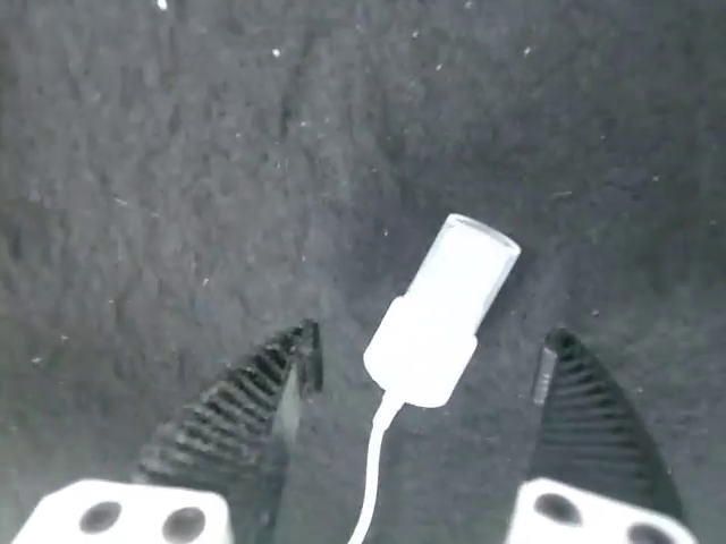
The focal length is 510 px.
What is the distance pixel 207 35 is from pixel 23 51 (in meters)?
0.045

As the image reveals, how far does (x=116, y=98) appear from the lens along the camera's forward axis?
0.389ft

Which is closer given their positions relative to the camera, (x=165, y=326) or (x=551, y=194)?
(x=551, y=194)

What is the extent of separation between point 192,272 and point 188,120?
0.038 m

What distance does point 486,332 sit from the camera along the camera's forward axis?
0.129m

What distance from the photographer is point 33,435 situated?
167 millimetres

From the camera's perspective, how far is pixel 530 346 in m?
0.129

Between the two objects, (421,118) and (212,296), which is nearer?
(421,118)

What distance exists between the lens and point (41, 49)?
0.117m

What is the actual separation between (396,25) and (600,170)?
5.3cm

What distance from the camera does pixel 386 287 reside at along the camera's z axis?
0.128 meters

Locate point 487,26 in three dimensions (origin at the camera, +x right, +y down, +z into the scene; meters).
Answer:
(0.026, -0.048, 0.103)

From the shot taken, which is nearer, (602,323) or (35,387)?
(602,323)

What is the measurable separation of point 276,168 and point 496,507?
114 mm

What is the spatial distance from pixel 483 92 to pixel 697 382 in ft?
0.293

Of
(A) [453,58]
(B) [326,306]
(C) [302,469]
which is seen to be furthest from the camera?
(C) [302,469]

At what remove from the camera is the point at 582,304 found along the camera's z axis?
0.123 m

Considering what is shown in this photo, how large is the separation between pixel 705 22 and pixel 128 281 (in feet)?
0.468

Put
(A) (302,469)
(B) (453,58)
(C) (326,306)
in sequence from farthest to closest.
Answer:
(A) (302,469), (C) (326,306), (B) (453,58)

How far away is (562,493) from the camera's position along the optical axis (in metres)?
0.077

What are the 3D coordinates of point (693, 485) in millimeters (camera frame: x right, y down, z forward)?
(92, 60, 139)

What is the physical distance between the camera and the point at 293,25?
0.353 ft

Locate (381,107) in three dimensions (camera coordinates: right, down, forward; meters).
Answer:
(0.006, -0.035, 0.111)
